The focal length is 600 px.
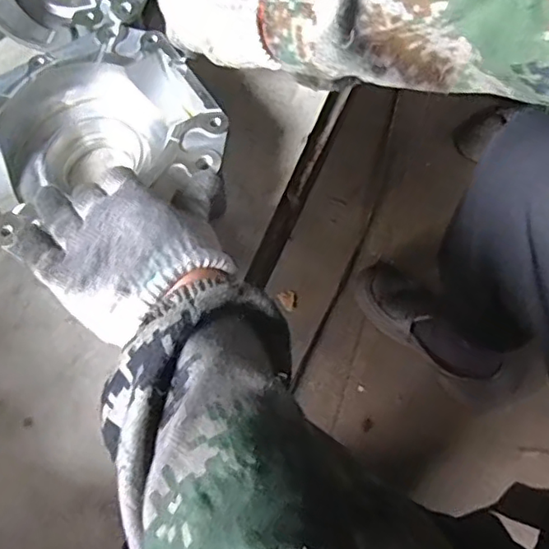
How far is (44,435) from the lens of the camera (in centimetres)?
39.5

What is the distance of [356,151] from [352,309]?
0.254m

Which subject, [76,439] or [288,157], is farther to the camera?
[288,157]

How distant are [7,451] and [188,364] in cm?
19.0

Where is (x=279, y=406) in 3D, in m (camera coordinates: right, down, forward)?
(0.002, 0.061, 0.283)

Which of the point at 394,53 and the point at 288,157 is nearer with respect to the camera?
the point at 394,53

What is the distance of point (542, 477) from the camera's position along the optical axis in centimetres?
78.0

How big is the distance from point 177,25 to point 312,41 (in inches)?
4.26

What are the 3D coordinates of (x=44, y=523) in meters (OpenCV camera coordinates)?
(-0.141, 0.152, 0.375)

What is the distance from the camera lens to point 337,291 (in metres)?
0.911

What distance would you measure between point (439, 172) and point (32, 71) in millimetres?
686

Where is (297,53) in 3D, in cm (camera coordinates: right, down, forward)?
(1.2, -11.8, 31.1)

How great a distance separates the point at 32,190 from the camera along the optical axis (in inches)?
17.51

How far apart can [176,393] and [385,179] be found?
2.450 ft

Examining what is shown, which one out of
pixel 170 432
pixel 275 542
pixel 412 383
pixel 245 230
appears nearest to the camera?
pixel 275 542

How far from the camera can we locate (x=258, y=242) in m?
0.453

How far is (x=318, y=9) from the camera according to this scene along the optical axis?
29.7cm

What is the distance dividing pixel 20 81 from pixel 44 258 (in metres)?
0.171

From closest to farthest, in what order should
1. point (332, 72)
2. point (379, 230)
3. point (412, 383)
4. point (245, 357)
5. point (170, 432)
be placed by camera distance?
point (170, 432) → point (245, 357) → point (332, 72) → point (412, 383) → point (379, 230)

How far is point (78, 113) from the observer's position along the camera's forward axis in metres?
0.472

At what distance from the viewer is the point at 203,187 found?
39.1cm

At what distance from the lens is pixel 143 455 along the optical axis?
0.892 feet
